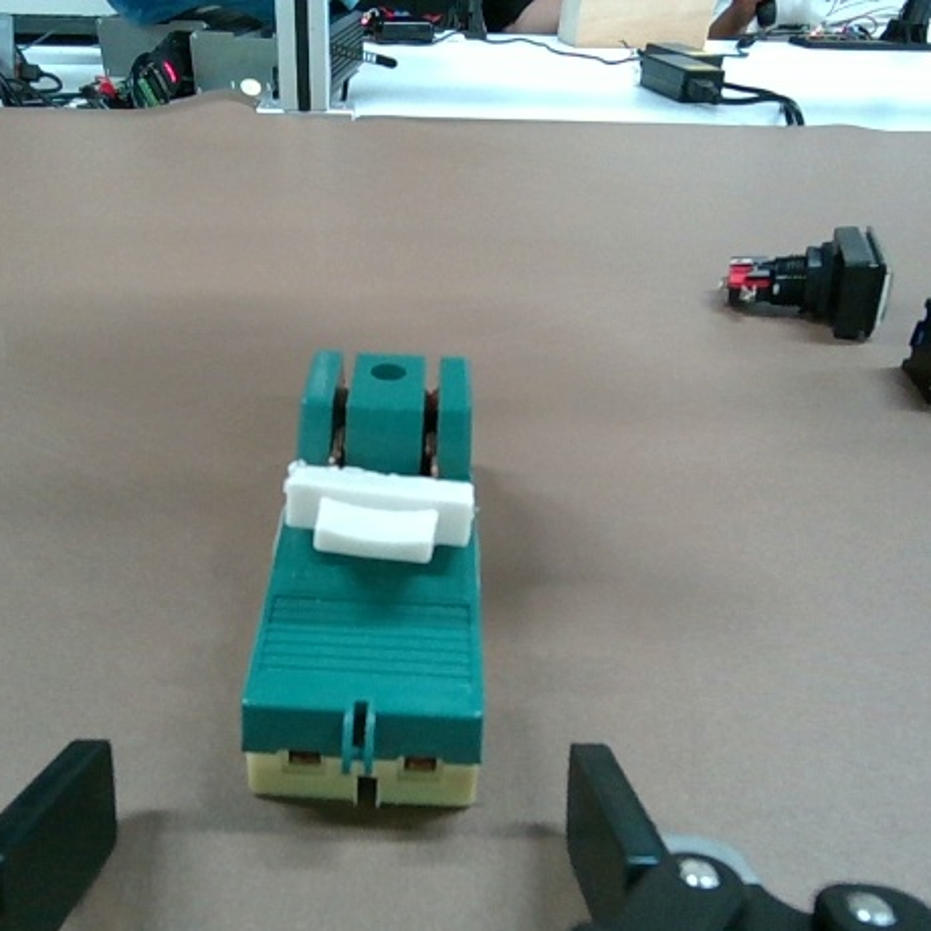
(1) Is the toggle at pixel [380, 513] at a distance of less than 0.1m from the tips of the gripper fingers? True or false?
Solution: True
